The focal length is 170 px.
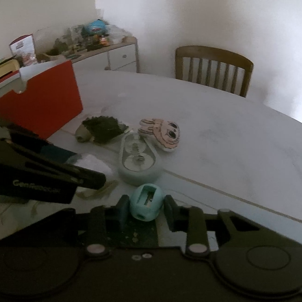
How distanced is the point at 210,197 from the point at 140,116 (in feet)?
0.597

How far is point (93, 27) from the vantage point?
92.5 cm

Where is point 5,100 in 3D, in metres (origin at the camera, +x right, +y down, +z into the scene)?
(-0.203, -0.073, 0.170)

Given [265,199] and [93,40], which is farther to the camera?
[93,40]

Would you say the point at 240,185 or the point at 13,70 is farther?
the point at 13,70

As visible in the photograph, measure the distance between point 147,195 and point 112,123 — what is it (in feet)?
0.423

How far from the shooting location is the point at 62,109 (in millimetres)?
276

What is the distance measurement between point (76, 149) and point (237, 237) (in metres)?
0.235

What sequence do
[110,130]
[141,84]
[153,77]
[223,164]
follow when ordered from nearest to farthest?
[223,164], [110,130], [141,84], [153,77]

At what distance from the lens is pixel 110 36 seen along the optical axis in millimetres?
922

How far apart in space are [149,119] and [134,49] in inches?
41.29

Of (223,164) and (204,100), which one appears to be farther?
(204,100)

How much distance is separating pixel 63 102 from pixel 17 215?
0.203 meters

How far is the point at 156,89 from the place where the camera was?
381mm

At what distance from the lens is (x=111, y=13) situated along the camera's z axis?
94.2 centimetres

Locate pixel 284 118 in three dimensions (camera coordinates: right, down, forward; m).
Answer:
(0.300, -0.076, 0.298)

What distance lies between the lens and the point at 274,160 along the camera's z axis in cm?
20.9

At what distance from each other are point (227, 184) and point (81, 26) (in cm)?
128.8

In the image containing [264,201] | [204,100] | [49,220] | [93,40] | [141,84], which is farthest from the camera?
[93,40]

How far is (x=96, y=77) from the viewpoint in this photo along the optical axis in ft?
1.596

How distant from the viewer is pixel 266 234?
0.184ft

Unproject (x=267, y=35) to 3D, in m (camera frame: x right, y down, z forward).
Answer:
(0.643, -0.644, 0.624)

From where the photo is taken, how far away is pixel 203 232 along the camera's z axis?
6.7 centimetres
